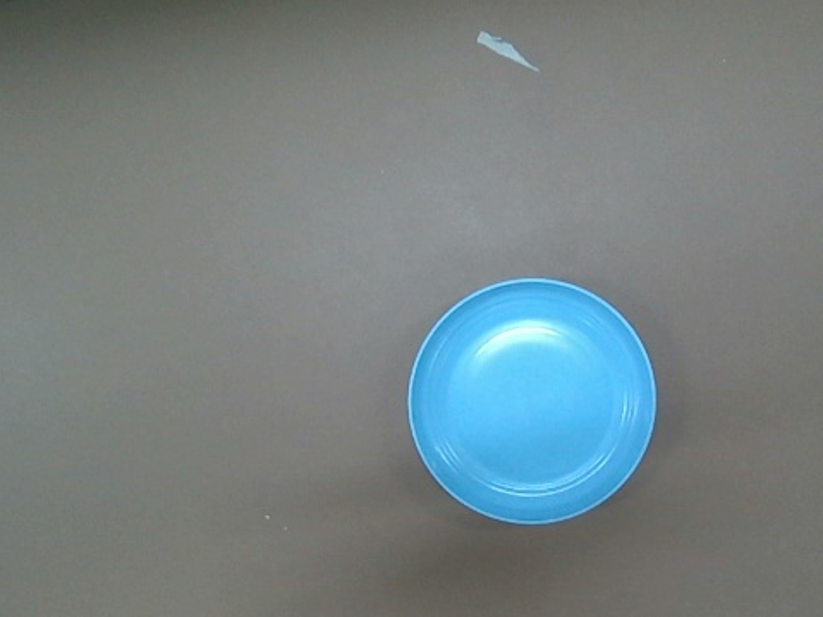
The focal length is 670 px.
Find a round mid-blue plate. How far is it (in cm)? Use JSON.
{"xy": [531, 397], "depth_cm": 55.1}
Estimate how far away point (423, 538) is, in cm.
56.7
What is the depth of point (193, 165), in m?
0.53
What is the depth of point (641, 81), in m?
0.53
